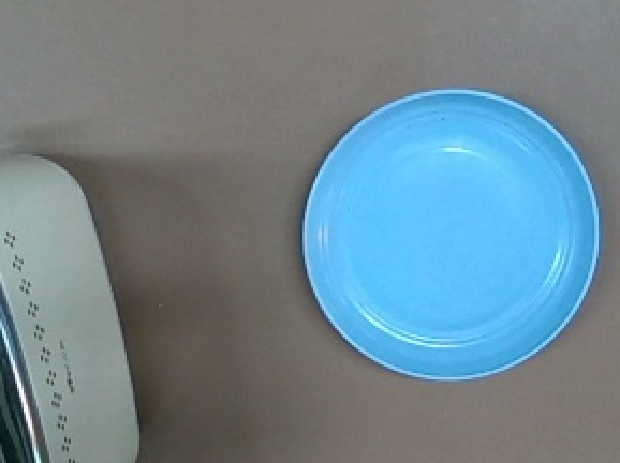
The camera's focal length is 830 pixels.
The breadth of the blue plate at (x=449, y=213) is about 199 mm.
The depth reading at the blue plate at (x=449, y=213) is 575 mm.
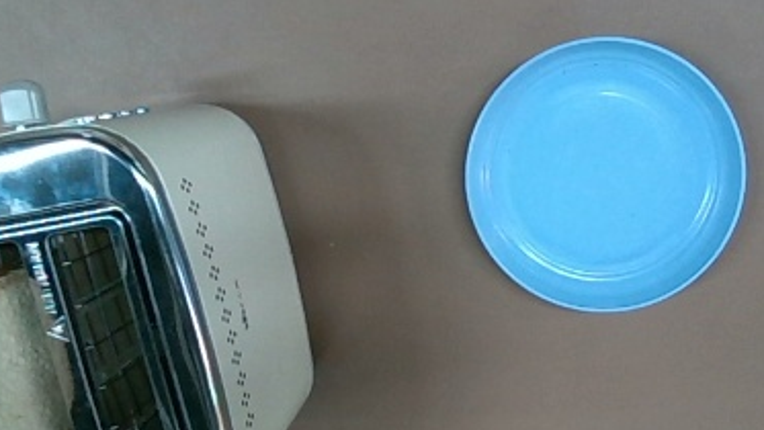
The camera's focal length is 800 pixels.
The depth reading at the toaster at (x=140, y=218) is 418 mm.
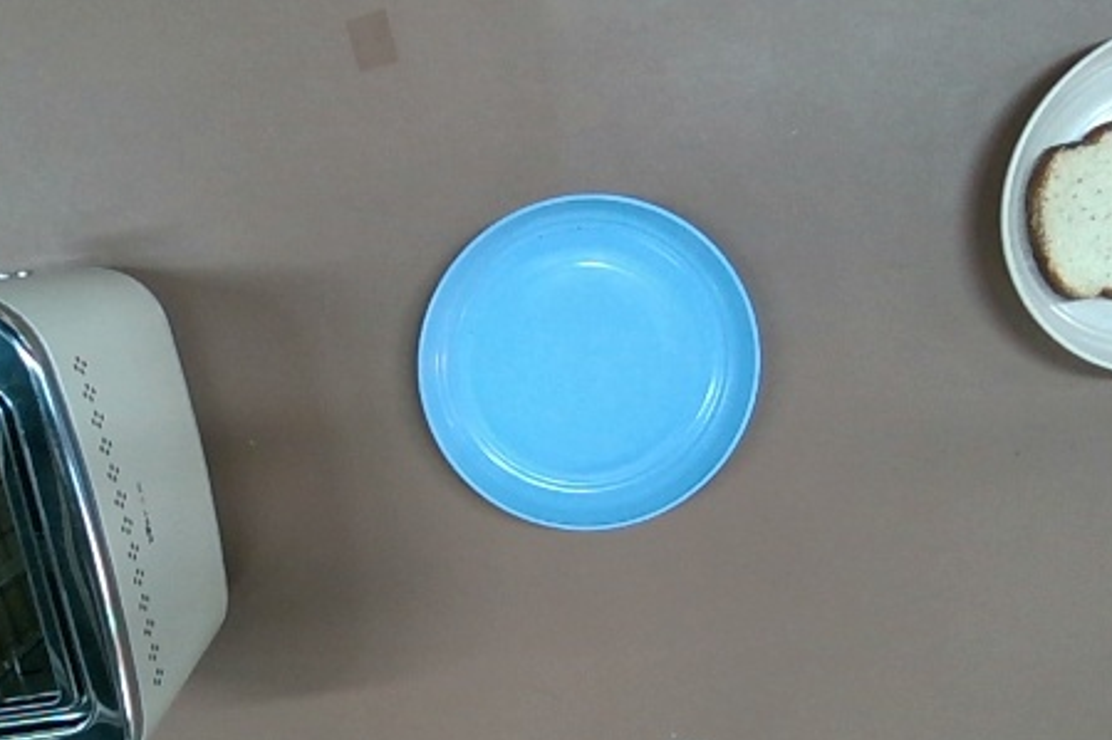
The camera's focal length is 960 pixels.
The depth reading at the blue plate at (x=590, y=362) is 577 mm.
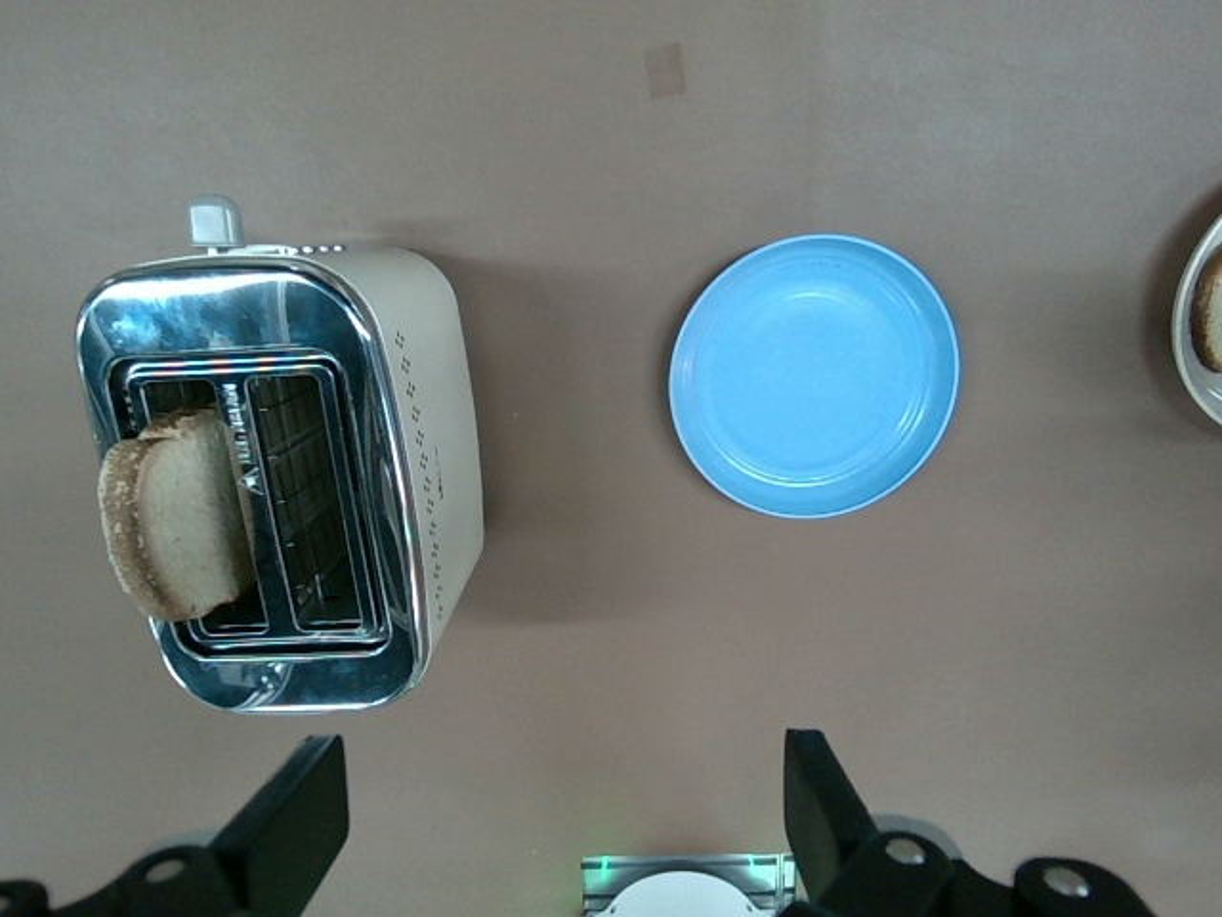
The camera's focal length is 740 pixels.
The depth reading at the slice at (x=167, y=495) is 345 mm.
